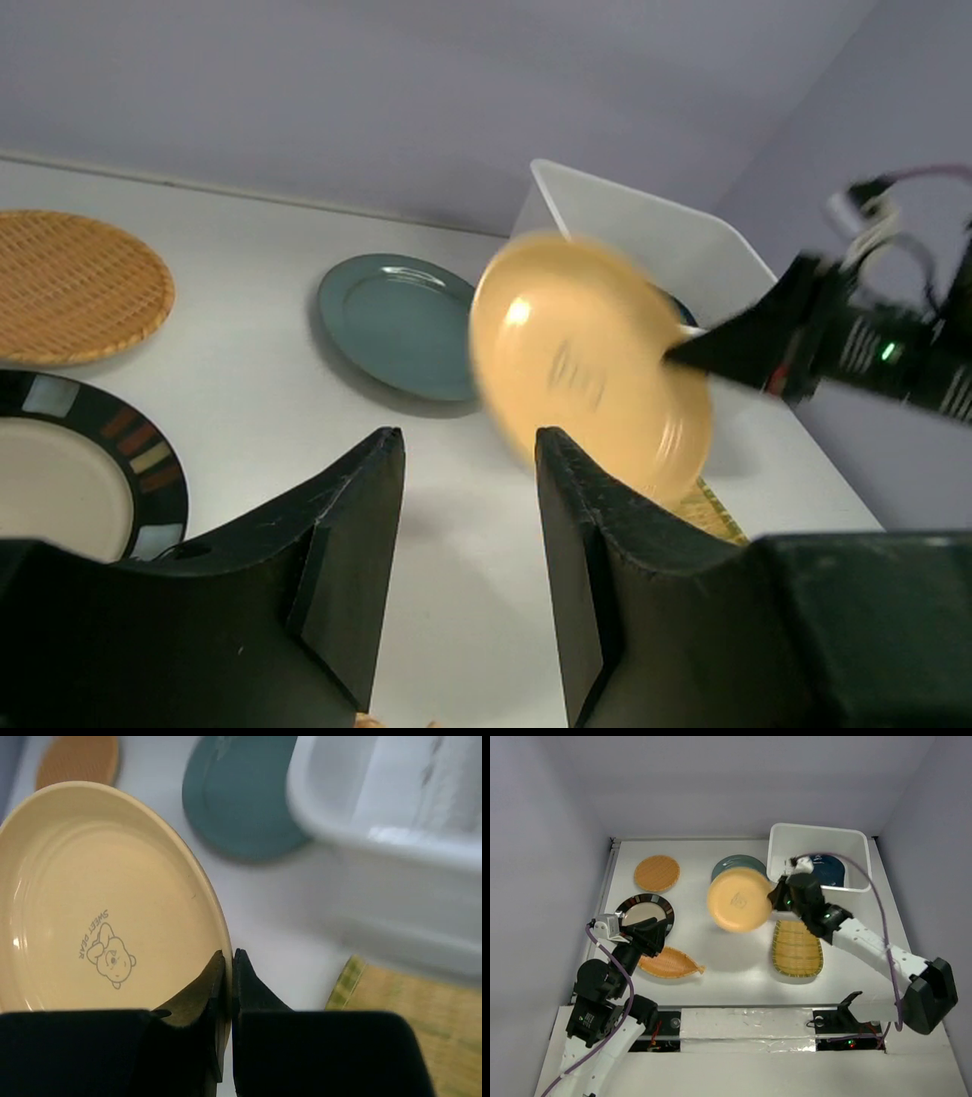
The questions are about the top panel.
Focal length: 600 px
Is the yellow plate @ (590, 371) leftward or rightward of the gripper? Right for the yellow plate @ (590, 371).
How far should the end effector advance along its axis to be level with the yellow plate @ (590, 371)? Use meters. About 0.177 m.
